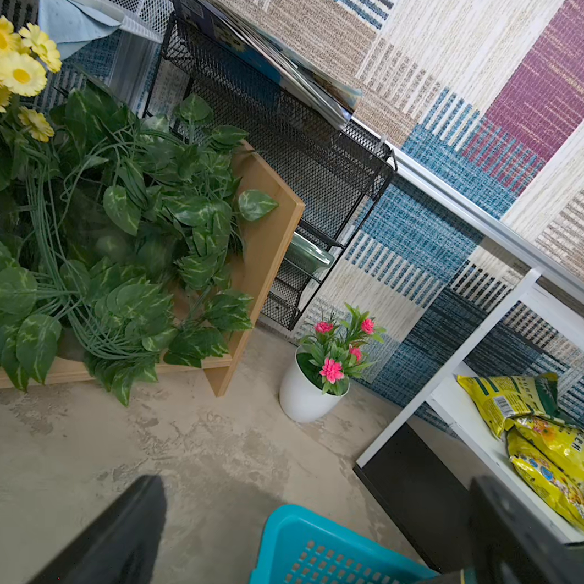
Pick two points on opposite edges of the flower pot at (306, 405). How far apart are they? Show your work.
True size: about 8.2 cm
Edge pixels: (282, 380), (326, 413)
Apparent size = sqrt((326 - 282)^2 + (413 - 380)^2) = 55 px
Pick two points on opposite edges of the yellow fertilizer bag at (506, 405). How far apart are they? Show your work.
True size: about 11.5 cm
Edge pixels: (476, 407), (556, 404)
Apparent size = sqrt((556 - 476)^2 + (407 - 404)^2) = 80 px
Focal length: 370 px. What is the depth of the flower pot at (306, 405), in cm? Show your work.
Depth = focal length * true size / apparent size = 370 * 8.2 / 55 = 55.2 cm
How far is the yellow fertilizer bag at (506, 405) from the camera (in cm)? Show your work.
Depth = focal length * true size / apparent size = 370 * 11.5 / 80 = 53.2 cm
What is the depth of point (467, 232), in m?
0.665
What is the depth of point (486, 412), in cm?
51.8
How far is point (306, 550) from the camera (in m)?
0.339
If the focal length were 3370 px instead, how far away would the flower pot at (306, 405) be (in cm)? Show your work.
Depth = focal length * true size / apparent size = 3370 * 8.2 / 55 = 502.4 cm
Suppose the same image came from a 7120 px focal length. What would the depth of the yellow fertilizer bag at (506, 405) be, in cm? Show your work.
Depth = focal length * true size / apparent size = 7120 * 11.5 / 80 = 1023.5 cm
